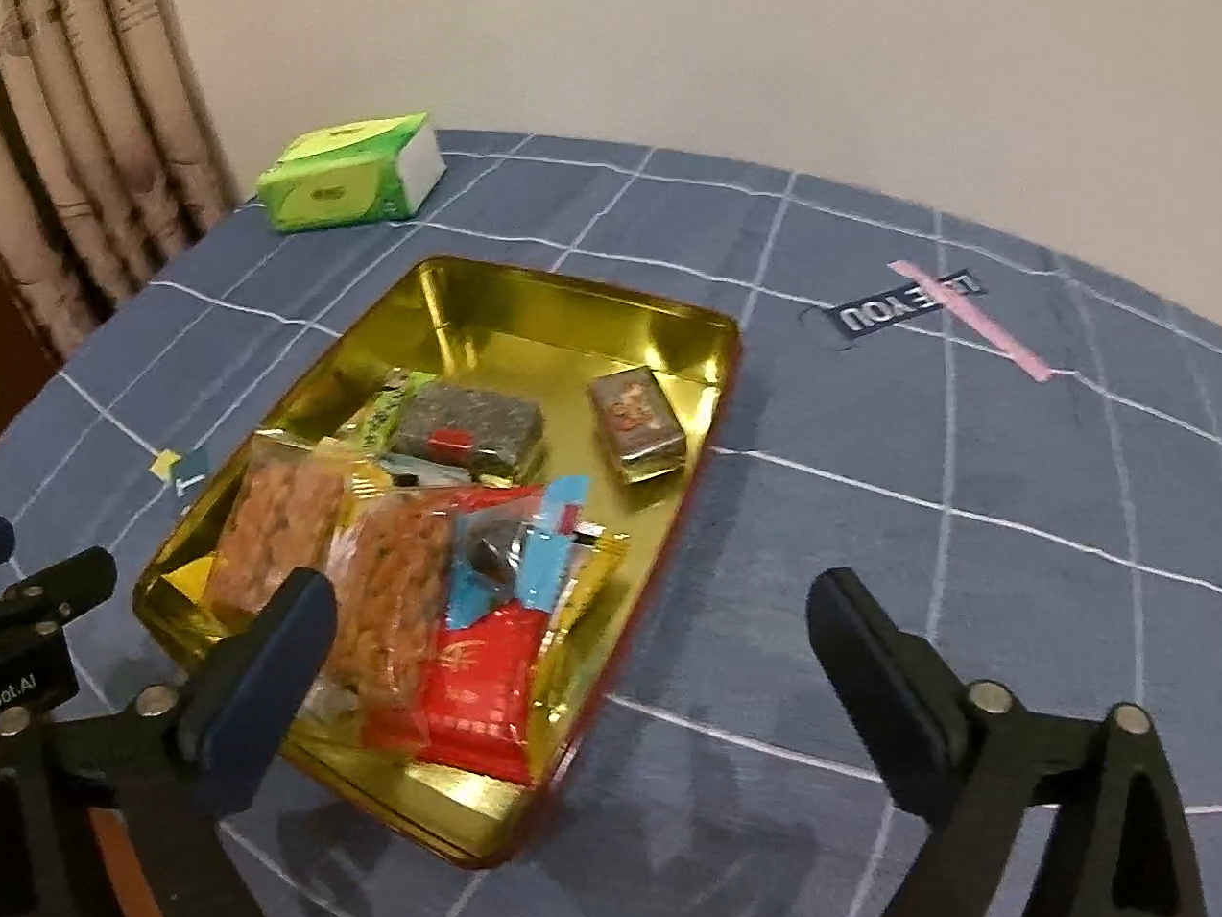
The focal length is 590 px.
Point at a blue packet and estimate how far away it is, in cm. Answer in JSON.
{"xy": [545, 552], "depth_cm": 16.8}
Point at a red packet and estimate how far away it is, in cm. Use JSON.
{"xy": [477, 677], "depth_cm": 17.1}
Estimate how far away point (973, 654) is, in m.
0.183
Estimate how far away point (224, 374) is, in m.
0.339
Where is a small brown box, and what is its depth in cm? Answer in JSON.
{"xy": [638, 419], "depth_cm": 25.3}
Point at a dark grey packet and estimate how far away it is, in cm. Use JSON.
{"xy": [468, 415], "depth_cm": 25.9}
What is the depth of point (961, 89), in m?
0.331
